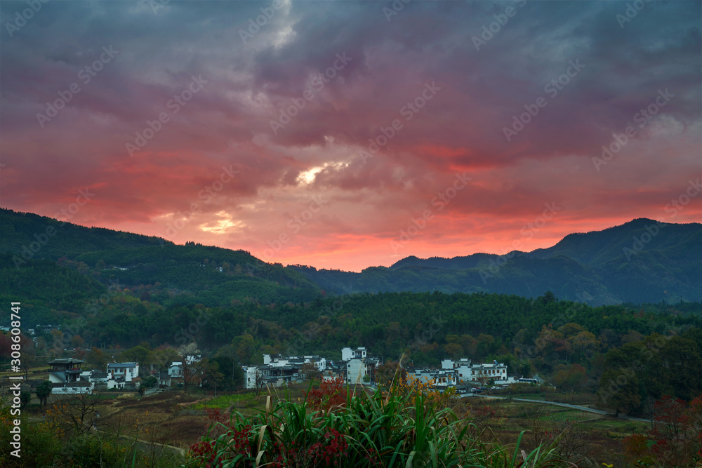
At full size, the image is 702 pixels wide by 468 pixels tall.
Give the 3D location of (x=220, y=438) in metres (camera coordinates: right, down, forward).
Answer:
(-1.08, 1.68, 4.14)

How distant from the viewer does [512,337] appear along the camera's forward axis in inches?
2633

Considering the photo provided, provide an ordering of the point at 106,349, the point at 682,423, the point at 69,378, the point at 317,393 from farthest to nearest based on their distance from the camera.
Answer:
the point at 106,349
the point at 69,378
the point at 682,423
the point at 317,393

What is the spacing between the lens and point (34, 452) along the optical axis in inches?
390

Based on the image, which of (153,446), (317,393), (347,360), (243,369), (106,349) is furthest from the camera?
(106,349)

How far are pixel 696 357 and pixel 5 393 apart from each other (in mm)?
45449

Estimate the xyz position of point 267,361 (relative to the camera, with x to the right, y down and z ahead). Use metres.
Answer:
(-10.07, 15.46, 60.88)

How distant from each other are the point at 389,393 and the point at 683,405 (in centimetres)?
3046

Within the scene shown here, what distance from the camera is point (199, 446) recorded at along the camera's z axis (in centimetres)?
401

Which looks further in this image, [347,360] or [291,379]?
[347,360]

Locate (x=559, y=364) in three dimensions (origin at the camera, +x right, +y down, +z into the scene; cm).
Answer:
(2304, 1446, 5569)

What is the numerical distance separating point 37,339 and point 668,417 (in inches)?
2833

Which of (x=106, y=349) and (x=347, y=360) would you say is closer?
(x=347, y=360)

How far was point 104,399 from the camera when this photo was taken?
3781 cm

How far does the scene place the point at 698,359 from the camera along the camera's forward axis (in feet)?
126

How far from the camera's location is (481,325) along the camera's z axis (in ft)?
236

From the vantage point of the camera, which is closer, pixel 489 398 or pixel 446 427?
pixel 446 427

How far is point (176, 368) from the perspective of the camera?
5647 cm

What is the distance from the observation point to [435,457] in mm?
3742

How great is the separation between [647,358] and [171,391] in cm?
3909

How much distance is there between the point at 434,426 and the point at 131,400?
40032 mm

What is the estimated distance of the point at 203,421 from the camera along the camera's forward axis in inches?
1196

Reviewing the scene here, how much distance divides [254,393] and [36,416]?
19.5m
